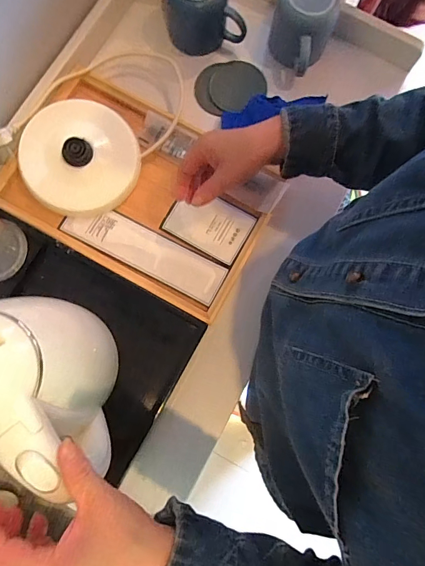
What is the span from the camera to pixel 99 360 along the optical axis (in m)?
0.410

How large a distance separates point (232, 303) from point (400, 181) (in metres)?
0.254

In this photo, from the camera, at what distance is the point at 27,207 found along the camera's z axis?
0.490 metres

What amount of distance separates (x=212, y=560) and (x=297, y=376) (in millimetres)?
142

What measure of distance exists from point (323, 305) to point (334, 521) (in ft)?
0.444

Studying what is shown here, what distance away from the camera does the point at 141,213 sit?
50.0 centimetres

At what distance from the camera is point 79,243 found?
47.6 cm

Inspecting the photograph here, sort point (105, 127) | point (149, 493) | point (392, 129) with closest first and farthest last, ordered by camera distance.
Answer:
point (392, 129) < point (149, 493) < point (105, 127)

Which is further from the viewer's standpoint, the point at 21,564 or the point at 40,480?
the point at 40,480

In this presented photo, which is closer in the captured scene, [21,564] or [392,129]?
[21,564]

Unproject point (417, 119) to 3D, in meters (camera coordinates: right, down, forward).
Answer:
(0.187, -0.150, 0.345)

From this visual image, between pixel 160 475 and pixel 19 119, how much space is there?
47.2 cm

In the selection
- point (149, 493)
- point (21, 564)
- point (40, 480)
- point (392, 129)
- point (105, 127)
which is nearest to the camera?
point (21, 564)

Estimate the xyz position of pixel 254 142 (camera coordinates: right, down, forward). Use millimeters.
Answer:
(43, -143, 384)

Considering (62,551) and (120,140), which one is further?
(120,140)

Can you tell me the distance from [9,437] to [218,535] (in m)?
0.170

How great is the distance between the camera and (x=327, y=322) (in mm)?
266

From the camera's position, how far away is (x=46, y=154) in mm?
472

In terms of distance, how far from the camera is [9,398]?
0.274 metres

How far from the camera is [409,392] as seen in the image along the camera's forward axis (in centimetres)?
18.5

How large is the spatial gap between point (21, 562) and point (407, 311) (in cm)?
27.9

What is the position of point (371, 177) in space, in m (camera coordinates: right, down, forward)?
(0.163, -0.108, 0.387)

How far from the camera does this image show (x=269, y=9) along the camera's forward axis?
553 mm
